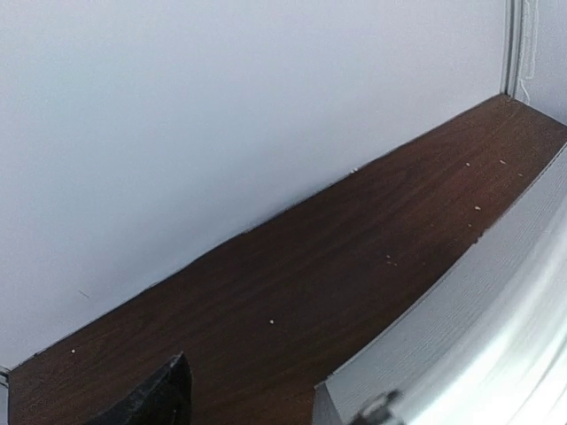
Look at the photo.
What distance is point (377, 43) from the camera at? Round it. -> 13 in
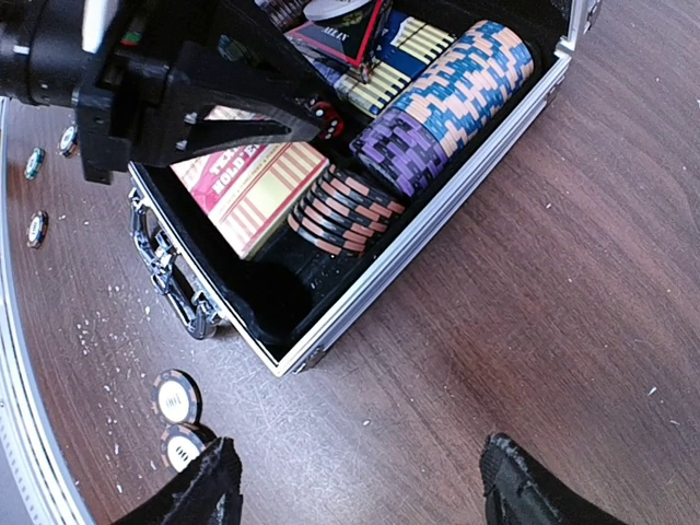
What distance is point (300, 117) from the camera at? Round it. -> 6 in
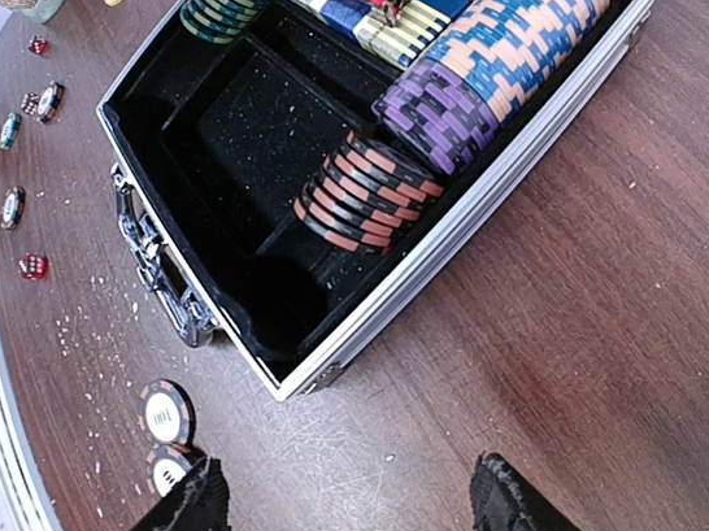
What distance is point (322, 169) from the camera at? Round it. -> 6 in
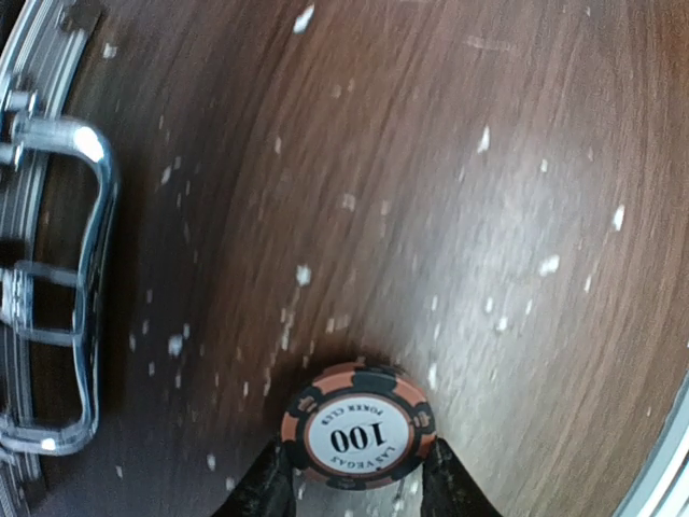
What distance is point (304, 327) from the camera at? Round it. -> 4 in
